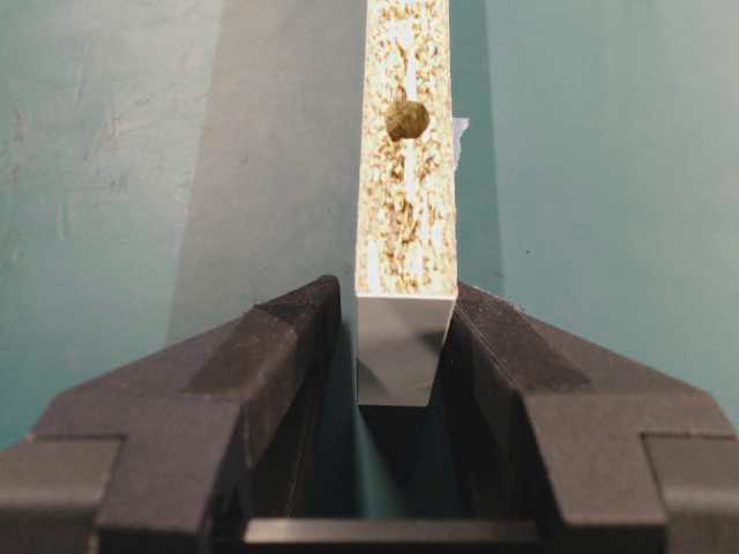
What's the depth of the surface at 351,150 in this frame?
A) 9 centimetres B) 18 centimetres
=> B
the surface at 704,456 further than 20 centimetres from cam
A) Yes B) No
=> B
I want to know how far the surface at 223,22 is from the camera.
A) 8 centimetres B) 20 centimetres C) 12 centimetres D) 31 centimetres
=> B
Guess how far the surface at 524,117 is from the lens.
A) 8 centimetres B) 6 centimetres C) 12 centimetres D) 18 centimetres
=> D
Judging from the image, how far is the surface at 542,424 from the surface at 223,22?
A) 23 centimetres B) 16 centimetres
=> B
How much more distant than the surface at 542,424 is the surface at 378,409?
A) 4 centimetres B) 2 centimetres C) 7 centimetres D) 15 centimetres
=> C
What's the range from the camera to the surface at 134,329?
A) 16 centimetres B) 31 centimetres
=> A
